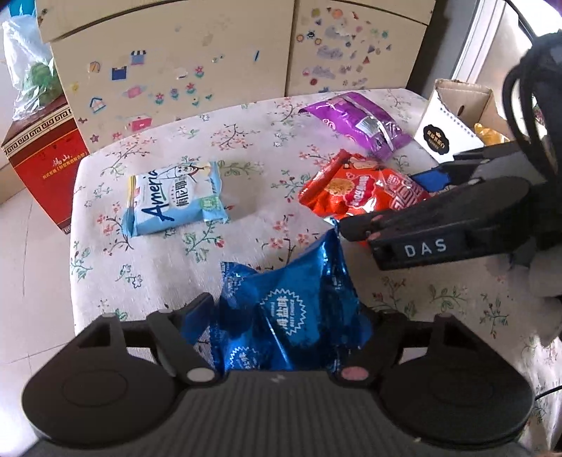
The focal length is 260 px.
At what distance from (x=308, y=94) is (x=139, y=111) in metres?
0.229

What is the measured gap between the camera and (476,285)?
0.173 metres

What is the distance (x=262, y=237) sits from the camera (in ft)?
0.620

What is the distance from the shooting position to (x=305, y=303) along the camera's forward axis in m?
0.101

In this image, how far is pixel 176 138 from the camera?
261 mm

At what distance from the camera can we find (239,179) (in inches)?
8.81

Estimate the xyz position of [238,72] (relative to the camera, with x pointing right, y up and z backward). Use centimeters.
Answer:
(-4.6, 19.1, -26.3)

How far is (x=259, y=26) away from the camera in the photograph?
220 mm

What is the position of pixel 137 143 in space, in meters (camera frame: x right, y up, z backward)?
(-0.159, 0.104, -0.254)

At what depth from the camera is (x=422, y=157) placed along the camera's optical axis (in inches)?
10.36

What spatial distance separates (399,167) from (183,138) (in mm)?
234

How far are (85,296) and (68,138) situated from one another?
378 mm

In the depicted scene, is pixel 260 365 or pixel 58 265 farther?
pixel 58 265

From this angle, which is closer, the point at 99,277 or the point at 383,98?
the point at 99,277

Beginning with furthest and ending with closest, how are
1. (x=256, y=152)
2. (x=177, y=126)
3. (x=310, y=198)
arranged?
1. (x=177, y=126)
2. (x=256, y=152)
3. (x=310, y=198)

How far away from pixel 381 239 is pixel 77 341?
0.429ft

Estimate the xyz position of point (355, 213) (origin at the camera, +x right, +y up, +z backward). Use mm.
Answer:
(55, 15, -178)

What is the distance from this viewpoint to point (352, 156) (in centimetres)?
20.9

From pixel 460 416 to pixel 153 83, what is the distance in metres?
0.327

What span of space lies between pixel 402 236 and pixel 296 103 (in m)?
0.271

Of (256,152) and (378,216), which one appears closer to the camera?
(378,216)

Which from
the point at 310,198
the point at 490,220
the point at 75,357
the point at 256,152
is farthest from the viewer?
the point at 256,152

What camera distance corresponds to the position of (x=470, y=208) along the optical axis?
9.2 centimetres
